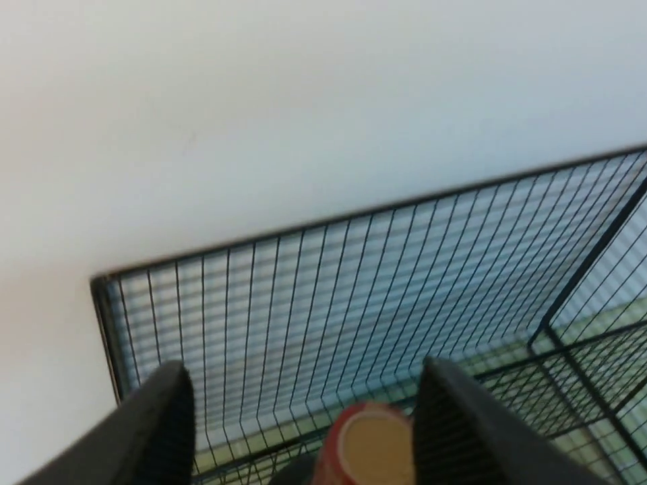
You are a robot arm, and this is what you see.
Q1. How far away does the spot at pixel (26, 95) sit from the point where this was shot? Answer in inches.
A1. ~8.0in

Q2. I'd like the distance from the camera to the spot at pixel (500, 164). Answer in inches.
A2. ~13.5in

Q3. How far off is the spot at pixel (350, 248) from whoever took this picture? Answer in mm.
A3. ~348mm

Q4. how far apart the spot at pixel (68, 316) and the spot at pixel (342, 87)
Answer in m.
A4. ~0.170m

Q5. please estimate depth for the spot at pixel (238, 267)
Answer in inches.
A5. ~12.5in

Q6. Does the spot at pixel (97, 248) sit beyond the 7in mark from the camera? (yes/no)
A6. Yes

